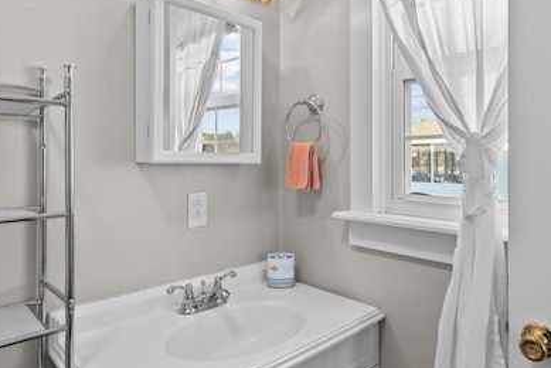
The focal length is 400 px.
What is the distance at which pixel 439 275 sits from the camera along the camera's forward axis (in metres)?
1.25

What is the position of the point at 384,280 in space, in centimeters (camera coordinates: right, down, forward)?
(39, 34, 141)

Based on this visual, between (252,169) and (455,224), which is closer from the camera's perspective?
(455,224)

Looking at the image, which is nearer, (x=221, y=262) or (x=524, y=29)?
(x=524, y=29)

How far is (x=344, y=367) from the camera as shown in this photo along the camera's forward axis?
1292 millimetres

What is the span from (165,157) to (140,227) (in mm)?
257

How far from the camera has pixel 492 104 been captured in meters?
0.96

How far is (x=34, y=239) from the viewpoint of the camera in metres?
1.20

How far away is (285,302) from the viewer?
4.91ft

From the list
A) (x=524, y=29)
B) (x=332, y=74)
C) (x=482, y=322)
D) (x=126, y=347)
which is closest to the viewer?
(x=524, y=29)

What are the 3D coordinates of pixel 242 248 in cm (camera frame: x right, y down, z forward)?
(-13, 26, 169)

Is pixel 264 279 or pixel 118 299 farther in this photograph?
pixel 264 279

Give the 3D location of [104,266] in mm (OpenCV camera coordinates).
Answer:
(-536, 257, 1332)

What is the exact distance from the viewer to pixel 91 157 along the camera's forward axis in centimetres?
129

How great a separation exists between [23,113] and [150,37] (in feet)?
1.41

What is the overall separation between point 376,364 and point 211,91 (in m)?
1.14

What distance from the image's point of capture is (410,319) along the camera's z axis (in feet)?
4.38

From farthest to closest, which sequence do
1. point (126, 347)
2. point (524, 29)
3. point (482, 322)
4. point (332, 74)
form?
point (332, 74) > point (126, 347) > point (482, 322) > point (524, 29)

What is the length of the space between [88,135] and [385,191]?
102 cm

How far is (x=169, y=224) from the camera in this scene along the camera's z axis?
1.47m

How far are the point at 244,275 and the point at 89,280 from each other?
572 millimetres

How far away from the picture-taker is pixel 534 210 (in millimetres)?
773

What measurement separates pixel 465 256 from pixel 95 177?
111cm
